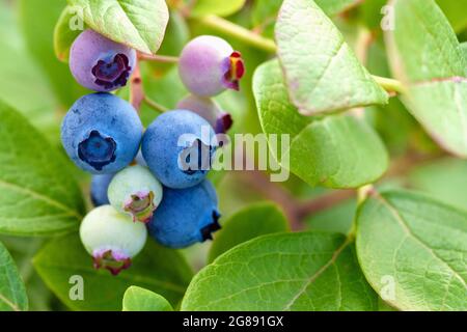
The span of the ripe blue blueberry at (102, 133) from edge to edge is 1.5 centimetres.
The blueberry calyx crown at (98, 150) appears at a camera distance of 19.5 centimetres.
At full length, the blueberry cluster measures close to 4.4 centimetres.
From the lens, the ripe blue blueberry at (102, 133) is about 19.4 centimetres away.
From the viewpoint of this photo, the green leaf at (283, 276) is 20.8 centimetres away.
